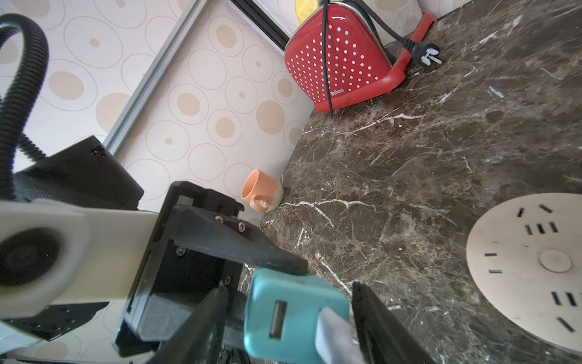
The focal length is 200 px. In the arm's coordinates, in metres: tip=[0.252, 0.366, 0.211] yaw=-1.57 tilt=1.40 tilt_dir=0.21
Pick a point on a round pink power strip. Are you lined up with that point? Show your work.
Round pink power strip: at (530, 268)
Where the gripper would land if it went straight down: (291, 297)
Offset right in the picture ≈ 0.080 m
Offset up in the picture ≈ 0.038 m
Picture right, in the arm's axes = (cos(yaw), sin(yaw)) = (cos(-1.57), sin(-1.57)) = (0.001, -1.000)
Picture up, in the arm's axes = (-sin(yaw), cos(yaw)) = (1.000, 0.001)
Move = offset right × picture right + offset up × picture up = 0.080 × (0.001, -1.000) + 0.038 × (1.000, 0.001) = (0.038, -0.080) m
Goal = tip + move = (0.252, 0.366) + (0.038, -0.080) = (0.290, 0.286) m
Length of the move = √(0.038² + (-0.080)²) = 0.089 m
Lined up (within 0.02 m)? 0.089 ≥ 0.02, so no
